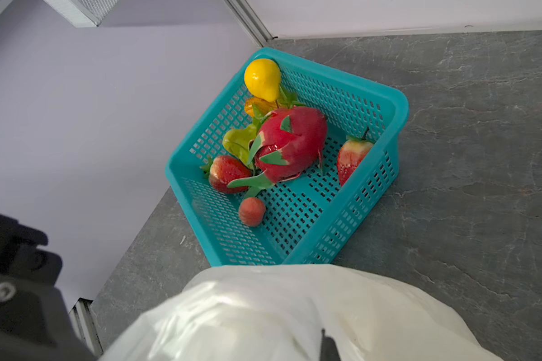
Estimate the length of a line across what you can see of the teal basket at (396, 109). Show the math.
Actual size ≈ 26.4 cm
Edges: (209, 262), (353, 75)
Apparent size = √((353 - 209)² + (262 - 75)²) = 236 px
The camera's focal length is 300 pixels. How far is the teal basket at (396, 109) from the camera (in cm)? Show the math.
Depth = focal length · actual size / apparent size = 300 · 26.4 / 236 = 33.6 cm
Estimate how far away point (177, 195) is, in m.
0.453
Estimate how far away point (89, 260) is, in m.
0.659
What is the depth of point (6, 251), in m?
0.133
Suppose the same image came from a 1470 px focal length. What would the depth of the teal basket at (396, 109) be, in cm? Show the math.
Depth = focal length · actual size / apparent size = 1470 · 26.4 / 236 = 164.4 cm
